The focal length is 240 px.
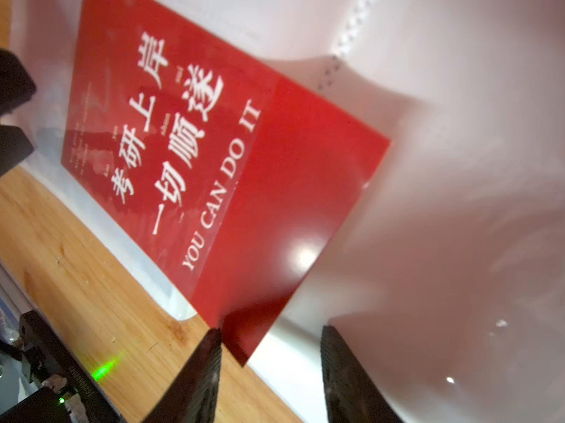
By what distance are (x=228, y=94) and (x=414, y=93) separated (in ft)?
0.195

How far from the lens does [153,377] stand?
164 mm

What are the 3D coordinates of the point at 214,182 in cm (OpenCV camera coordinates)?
(-2.7, -1.1, 9.4)

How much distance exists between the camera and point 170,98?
0.310 ft

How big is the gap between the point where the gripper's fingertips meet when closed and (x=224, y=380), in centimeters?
6.4

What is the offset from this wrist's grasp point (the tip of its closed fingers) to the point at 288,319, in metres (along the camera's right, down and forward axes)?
(0.006, -0.003, 0.012)

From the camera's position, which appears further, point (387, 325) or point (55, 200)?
point (55, 200)

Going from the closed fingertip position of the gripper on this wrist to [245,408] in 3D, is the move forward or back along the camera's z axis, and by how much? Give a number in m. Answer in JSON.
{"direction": "forward", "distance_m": 0.036}

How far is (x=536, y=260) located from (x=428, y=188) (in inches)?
1.31

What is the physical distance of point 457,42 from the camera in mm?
64

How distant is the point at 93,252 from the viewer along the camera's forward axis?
170mm

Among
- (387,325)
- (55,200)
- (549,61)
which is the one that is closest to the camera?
(549,61)

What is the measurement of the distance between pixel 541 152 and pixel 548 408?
0.073 meters

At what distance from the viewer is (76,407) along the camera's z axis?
0.200m

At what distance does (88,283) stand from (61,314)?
0.224 feet

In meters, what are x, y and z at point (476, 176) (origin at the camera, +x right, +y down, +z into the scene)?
(0.055, -0.009, 0.070)

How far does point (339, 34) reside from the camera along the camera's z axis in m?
0.071

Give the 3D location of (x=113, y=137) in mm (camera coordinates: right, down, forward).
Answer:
(-84, -34, 113)

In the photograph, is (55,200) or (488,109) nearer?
(488,109)

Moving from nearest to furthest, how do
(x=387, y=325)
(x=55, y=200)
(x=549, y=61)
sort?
(x=549, y=61) < (x=387, y=325) < (x=55, y=200)

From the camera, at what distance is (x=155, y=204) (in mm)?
107

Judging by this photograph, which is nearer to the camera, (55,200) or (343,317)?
(343,317)

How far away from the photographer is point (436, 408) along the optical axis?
3.54 inches

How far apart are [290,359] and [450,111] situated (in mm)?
109

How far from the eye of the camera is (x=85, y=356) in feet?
0.667

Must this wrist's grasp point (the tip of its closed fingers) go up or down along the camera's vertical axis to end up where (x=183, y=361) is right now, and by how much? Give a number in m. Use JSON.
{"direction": "down", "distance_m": 0.039}

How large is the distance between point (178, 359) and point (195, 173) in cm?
11.9
